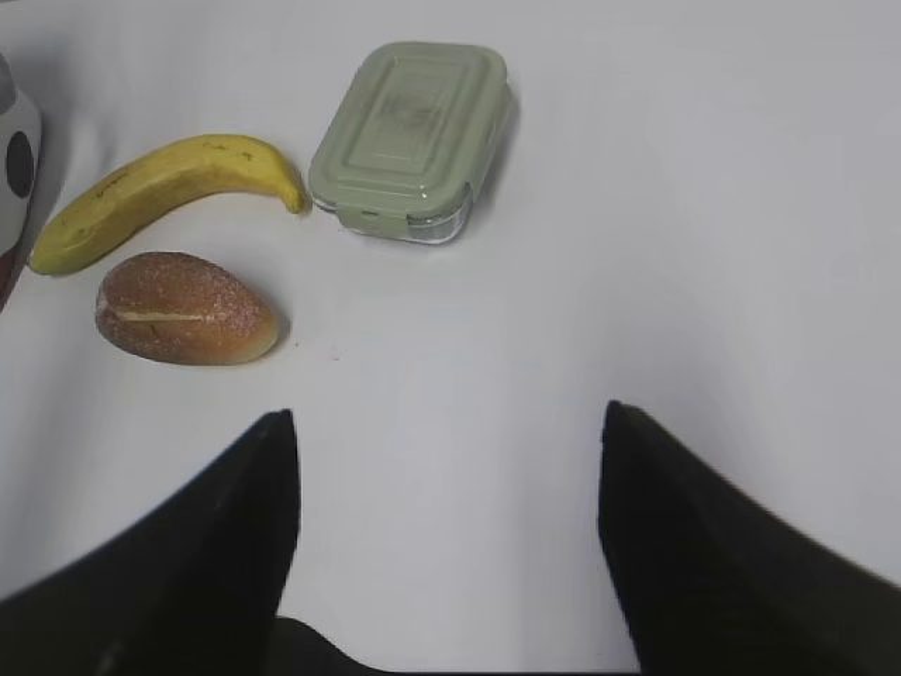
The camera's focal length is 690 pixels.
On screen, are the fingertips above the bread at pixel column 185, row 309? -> No.
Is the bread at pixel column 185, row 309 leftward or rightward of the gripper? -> left
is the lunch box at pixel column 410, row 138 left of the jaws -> Yes.
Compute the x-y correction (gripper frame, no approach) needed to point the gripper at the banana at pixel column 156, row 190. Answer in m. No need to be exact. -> left by 0.19 / down by 0.05
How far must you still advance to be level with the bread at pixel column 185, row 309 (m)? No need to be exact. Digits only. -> 0.25
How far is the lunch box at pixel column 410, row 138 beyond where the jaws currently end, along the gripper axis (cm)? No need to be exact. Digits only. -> 32
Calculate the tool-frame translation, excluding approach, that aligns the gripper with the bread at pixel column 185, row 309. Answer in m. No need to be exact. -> left by 0.14 / down by 0.08
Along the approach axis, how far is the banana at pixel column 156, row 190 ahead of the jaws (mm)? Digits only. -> 372
